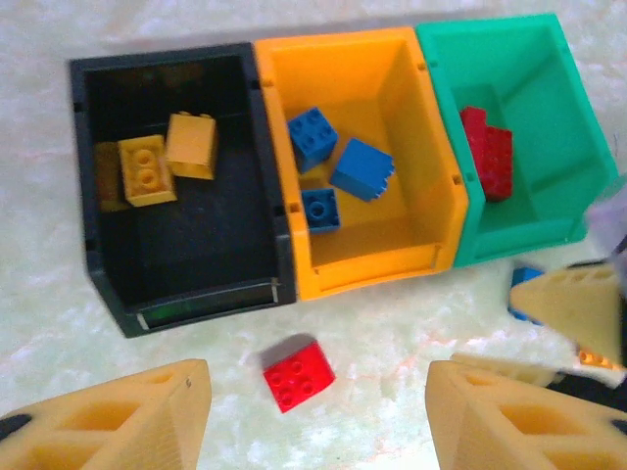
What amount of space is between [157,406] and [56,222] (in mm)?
292

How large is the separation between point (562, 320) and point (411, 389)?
129mm

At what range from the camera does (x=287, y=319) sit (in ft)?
0.996

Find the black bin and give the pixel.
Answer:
(175,289)

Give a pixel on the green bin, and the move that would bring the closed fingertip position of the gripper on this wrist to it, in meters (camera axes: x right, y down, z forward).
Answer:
(519,235), offset (0.159, -0.029, 0.202)

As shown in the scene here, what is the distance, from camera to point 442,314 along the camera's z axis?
1.049ft

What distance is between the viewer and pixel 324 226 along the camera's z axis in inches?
11.89

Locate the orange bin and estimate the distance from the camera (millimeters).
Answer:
(372, 269), 280 millimeters

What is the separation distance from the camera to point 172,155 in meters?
0.285

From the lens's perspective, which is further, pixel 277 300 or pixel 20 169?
pixel 20 169

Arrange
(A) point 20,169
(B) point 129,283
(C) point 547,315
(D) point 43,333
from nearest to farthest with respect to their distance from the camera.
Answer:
1. (C) point 547,315
2. (B) point 129,283
3. (D) point 43,333
4. (A) point 20,169

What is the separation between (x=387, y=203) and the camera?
1.087 ft

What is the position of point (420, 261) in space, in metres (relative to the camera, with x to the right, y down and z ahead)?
(0.080, 0.020, 0.287)

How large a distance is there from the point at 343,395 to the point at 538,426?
9.60 inches

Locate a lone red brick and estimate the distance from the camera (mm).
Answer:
[297,375], 278 mm

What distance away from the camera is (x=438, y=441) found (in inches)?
3.37

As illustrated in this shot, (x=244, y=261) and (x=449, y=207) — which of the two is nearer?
(x=449, y=207)

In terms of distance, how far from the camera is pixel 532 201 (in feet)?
1.146

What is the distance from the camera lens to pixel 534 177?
34.4 centimetres

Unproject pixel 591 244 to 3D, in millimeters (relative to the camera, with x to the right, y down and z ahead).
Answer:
(256, 9, 352)

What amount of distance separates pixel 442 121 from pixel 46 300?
1.046 feet
